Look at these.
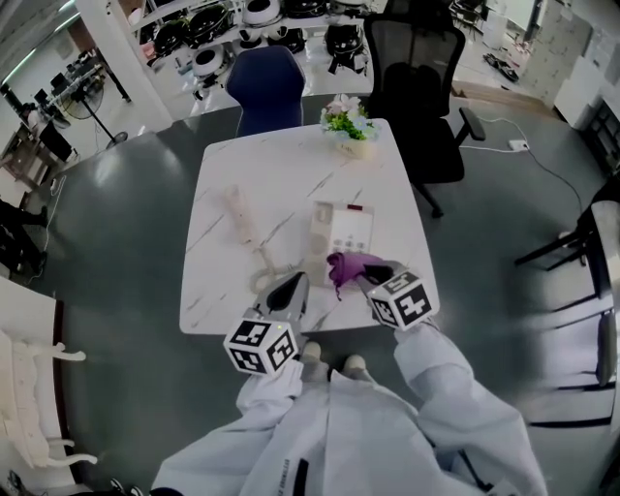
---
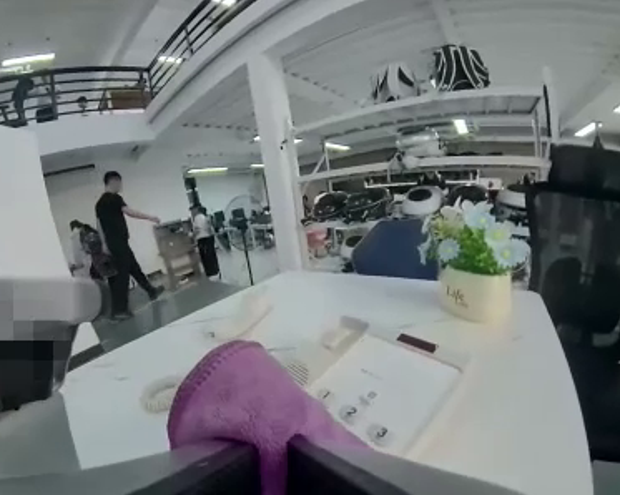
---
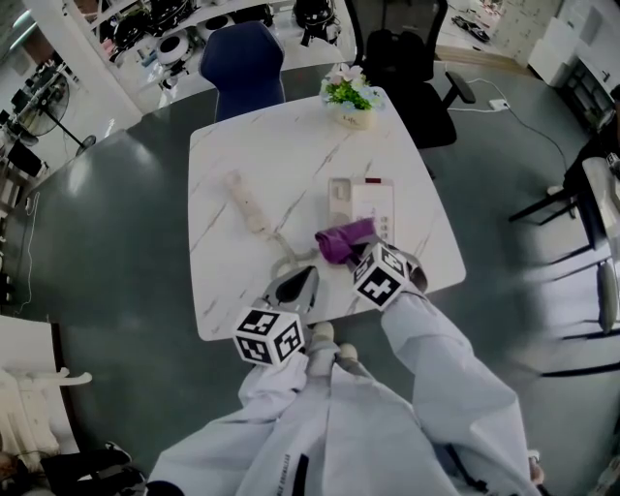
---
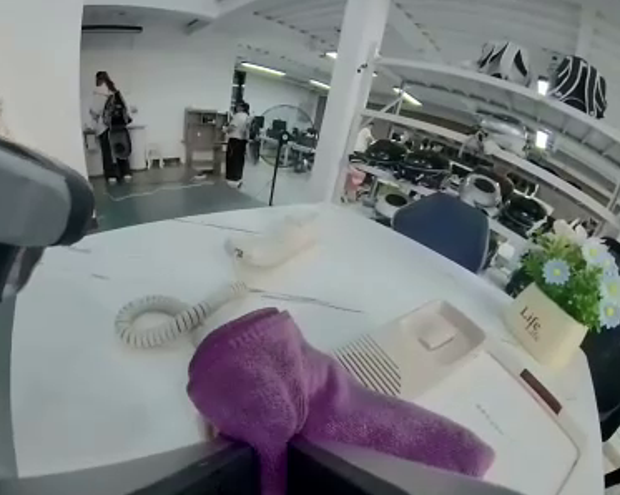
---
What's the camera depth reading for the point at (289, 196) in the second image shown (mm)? 2404 mm, roughly.
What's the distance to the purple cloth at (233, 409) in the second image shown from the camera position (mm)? That's 85 mm.
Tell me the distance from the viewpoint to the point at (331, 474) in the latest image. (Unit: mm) 60 mm or so.
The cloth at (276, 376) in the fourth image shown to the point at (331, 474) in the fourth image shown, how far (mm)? Just about 48 mm.
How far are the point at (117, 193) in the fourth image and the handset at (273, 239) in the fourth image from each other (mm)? Estimated: 3697 mm.
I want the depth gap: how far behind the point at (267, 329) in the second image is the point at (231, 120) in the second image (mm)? Estimated 3753 mm.
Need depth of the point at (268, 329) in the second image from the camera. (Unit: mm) That's 431 mm.
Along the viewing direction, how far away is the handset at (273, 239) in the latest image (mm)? Looks like 366 mm.
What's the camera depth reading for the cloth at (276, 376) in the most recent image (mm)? Roughly 98 mm.
